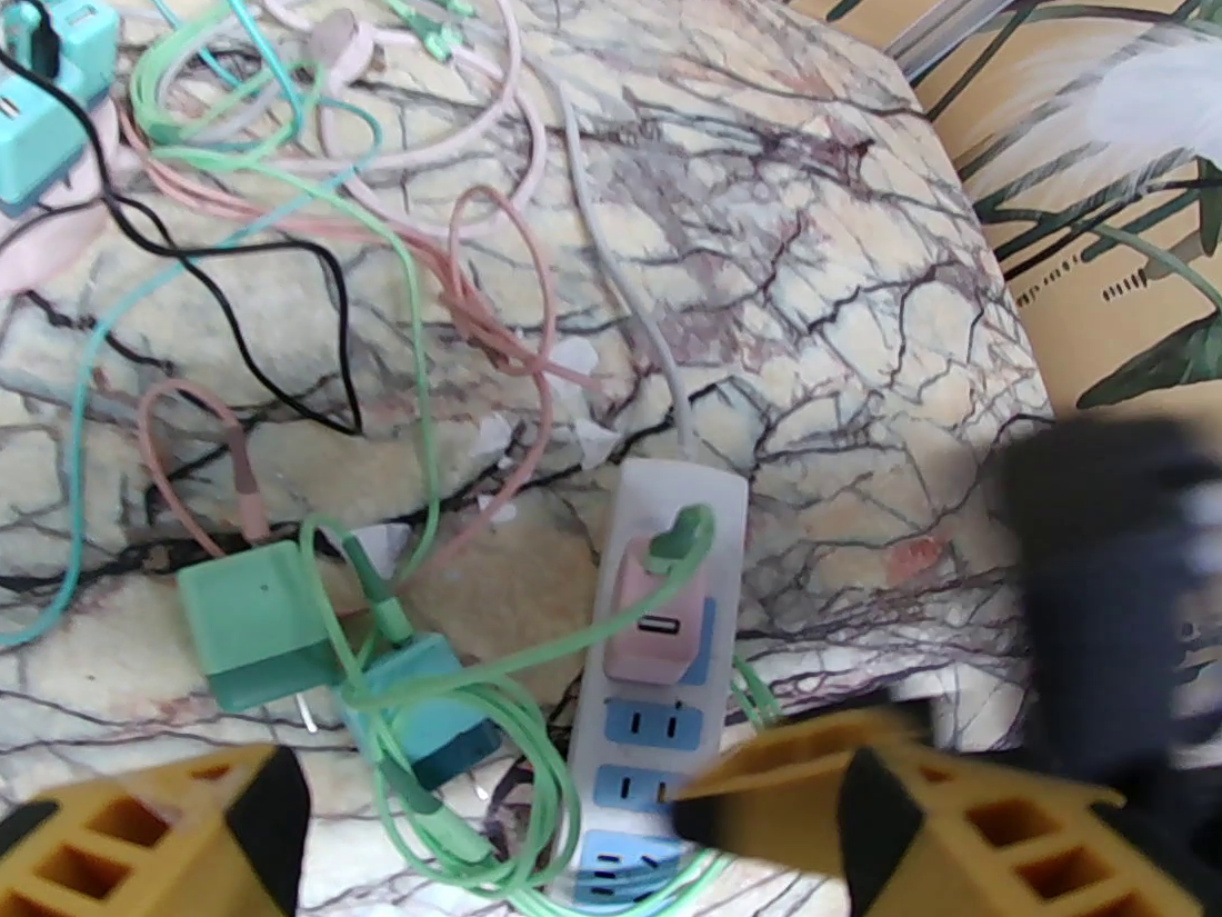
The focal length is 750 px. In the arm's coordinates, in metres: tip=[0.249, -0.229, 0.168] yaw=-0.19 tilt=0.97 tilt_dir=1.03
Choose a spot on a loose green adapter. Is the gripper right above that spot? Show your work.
Loose green adapter: at (260, 628)
Spot straight below the gripper: (325, 738)
Gap right in the image ≈ -0.026 m
Gap up in the image ≈ 0.032 m
Image right, in the arm's axes = (cos(yaw), sin(yaw)) = (cos(-0.19), sin(-0.19)) = (0.982, -0.189)
Image up, in the arm's axes = (-sin(yaw), cos(yaw)) = (0.189, 0.982)
Move = gap right × image right + gap up × image up = -0.026 × (0.982, -0.189) + 0.032 × (0.189, 0.982) = (-0.019, 0.036) m
New position = tip + move = (0.249, -0.229) + (-0.019, 0.036) = (0.230, -0.193) m
Length of the move = √((-0.019)² + 0.036²) = 0.041 m
Lined up (within 0.02 m)? 0.041 ≥ 0.02, so no
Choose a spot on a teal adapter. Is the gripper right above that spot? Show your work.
Teal adapter: at (434, 710)
Spot straight below the gripper: (325, 738)
Gap right in the image ≈ 0.028 m
Gap up in the image ≈ 0.012 m
Image right, in the arm's axes = (cos(yaw), sin(yaw)) = (cos(-0.19), sin(-0.19)) = (0.982, -0.189)
Image up, in the arm's axes = (-sin(yaw), cos(yaw)) = (0.189, 0.982)
Move = gap right × image right + gap up × image up = 0.028 × (0.982, -0.189) + 0.012 × (0.189, 0.982) = (0.030, 0.006) m
New position = tip + move = (0.249, -0.229) + (0.030, 0.006) = (0.279, -0.223) m
Length of the move = √(0.030² + 0.006²) = 0.031 m
Lined up (within 0.02 m)? 0.031 ≥ 0.02, so no
